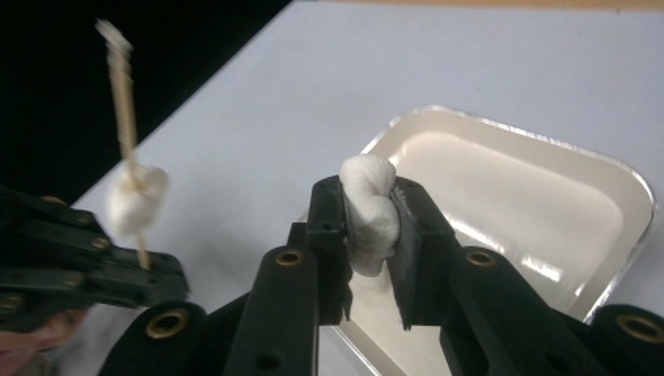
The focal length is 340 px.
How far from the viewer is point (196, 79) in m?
0.75

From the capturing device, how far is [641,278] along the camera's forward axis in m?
0.15

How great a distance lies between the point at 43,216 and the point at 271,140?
0.18 m

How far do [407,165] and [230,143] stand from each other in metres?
0.20

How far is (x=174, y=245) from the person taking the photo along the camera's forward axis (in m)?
0.30

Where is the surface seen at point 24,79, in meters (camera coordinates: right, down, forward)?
(-0.570, -0.201, 0.628)

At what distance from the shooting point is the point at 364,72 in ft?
1.06

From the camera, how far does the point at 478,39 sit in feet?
0.92

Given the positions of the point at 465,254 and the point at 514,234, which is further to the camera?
the point at 514,234

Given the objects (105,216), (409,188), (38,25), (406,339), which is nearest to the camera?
(409,188)

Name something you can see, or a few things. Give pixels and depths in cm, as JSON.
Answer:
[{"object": "marshmallow", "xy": [371, 213], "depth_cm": 9.1}, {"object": "tray", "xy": [611, 235], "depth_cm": 15.9}]

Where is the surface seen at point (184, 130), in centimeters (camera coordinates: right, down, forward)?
(-18.1, -7.0, 41.8)

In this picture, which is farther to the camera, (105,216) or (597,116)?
(105,216)

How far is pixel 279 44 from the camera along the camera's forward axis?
1.442 feet

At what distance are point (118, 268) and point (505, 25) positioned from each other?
327mm

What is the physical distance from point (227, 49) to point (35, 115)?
394 millimetres

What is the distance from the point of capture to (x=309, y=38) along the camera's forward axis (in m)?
0.41

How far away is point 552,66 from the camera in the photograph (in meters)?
0.23
